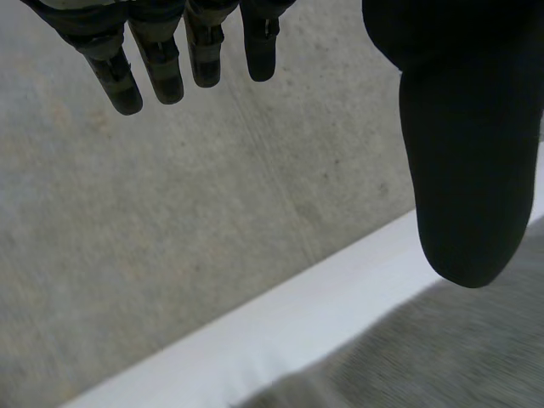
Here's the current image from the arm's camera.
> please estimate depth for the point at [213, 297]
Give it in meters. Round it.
The point at [213, 297] sits about 0.62 meters away.
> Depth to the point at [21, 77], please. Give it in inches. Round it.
21 inches from the camera.
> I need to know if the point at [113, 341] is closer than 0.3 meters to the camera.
no
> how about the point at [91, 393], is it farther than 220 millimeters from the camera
yes
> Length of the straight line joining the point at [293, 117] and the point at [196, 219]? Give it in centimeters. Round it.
Around 28 centimeters, point to point.
